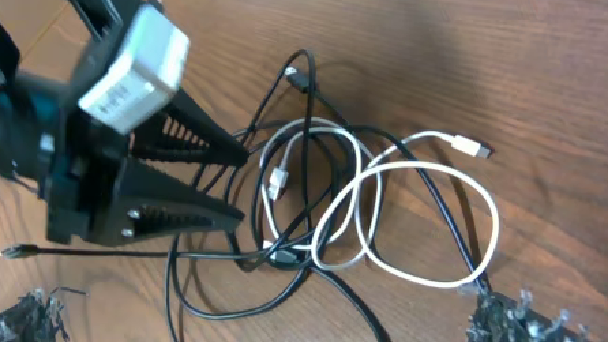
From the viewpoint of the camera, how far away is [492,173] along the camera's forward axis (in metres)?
0.304

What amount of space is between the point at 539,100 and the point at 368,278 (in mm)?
165

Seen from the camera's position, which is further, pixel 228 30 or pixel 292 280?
pixel 228 30

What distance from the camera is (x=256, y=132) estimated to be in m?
0.419

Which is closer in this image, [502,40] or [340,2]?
[502,40]

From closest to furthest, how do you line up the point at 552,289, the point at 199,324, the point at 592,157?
1. the point at 552,289
2. the point at 592,157
3. the point at 199,324

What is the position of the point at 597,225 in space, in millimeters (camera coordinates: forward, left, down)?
(264, -161, 30)

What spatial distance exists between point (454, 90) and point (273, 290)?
20.2cm

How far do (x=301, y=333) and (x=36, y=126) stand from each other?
21.2 centimetres

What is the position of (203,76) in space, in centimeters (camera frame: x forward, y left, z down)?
(50.1, 11.6, -10.8)

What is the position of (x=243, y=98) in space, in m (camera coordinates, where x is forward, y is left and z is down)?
(0.451, 0.063, -0.074)

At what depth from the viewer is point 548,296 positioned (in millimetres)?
257

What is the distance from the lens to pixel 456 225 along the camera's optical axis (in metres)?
0.296

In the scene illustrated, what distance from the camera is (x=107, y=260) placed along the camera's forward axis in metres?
0.426

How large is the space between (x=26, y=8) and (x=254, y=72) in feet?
1.983

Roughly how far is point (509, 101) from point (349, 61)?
0.465ft

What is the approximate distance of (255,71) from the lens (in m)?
0.464

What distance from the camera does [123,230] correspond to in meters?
0.232

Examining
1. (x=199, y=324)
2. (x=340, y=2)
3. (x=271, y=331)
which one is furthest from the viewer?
(x=340, y=2)

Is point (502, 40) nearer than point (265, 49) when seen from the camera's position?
Yes

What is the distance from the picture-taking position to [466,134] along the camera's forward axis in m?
0.325

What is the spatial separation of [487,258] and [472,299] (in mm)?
26

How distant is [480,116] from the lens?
32.7cm
